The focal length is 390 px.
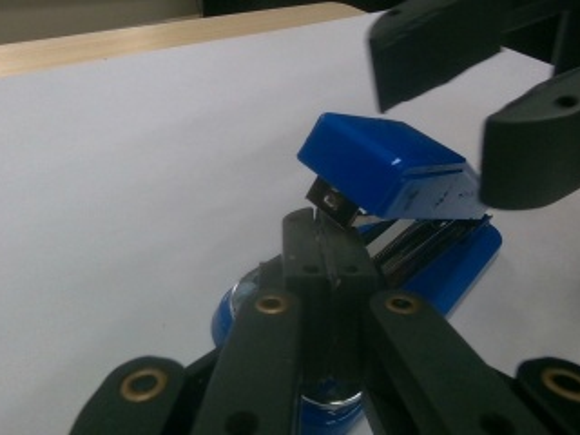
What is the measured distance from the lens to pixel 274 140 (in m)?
0.232

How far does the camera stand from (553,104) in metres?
0.065

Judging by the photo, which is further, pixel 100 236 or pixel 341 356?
pixel 100 236

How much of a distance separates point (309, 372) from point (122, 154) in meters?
0.161

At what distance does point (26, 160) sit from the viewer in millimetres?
181

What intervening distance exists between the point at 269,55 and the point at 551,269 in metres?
0.252

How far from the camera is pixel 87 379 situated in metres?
0.116

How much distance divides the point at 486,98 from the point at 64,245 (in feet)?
1.092

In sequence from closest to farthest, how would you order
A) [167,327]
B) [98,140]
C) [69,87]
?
[167,327], [98,140], [69,87]

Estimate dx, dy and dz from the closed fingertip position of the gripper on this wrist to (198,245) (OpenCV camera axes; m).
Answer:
(-0.043, 0.004, 0.048)

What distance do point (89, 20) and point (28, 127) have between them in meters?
1.403

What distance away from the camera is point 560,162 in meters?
0.070

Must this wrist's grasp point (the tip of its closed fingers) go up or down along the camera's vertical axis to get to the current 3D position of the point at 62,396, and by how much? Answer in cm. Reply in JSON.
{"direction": "down", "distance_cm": 4.4}

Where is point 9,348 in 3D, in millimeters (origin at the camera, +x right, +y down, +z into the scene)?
(-87, 41, 118)

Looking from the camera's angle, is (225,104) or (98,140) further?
(225,104)

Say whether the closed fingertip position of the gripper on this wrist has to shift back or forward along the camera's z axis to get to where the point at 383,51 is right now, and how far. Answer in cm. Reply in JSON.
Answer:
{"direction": "back", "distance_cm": 2.6}

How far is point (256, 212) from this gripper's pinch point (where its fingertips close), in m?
0.073

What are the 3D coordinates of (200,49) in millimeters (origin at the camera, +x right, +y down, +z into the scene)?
(-71, -133, 309)

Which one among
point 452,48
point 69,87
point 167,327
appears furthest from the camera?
point 69,87

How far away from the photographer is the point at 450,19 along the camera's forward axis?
3.87 inches

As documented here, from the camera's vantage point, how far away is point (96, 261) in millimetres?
147

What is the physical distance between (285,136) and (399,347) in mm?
191

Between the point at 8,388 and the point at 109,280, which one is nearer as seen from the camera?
the point at 8,388

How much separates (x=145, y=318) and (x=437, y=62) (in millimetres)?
121

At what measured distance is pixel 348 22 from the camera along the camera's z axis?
433 mm

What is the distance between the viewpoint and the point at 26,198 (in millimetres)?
164

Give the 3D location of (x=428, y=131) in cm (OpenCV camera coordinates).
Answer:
(9.5, -5.9, 27.4)
